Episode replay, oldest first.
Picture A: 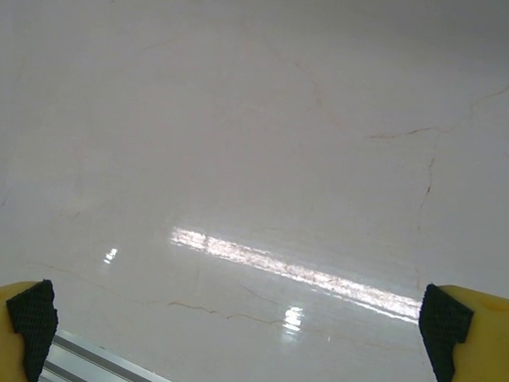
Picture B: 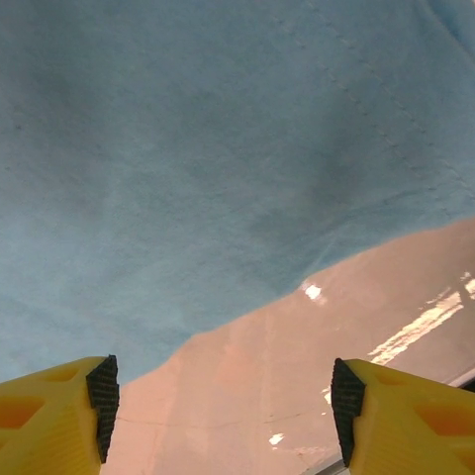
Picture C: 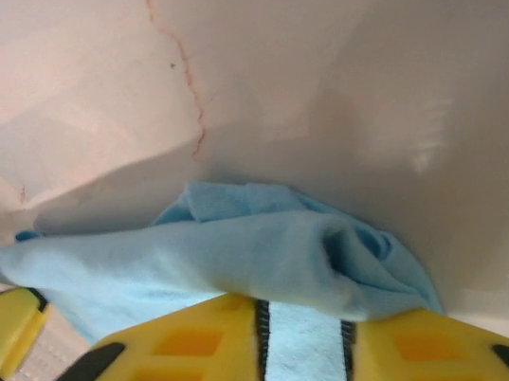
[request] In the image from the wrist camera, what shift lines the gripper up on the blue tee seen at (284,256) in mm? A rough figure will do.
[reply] 5 mm to the left, 22 mm up
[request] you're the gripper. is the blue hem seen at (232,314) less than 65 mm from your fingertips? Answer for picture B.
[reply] yes
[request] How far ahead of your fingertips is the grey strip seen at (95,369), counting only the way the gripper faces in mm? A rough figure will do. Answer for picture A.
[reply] around 149 mm
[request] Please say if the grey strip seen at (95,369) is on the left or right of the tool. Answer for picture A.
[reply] left
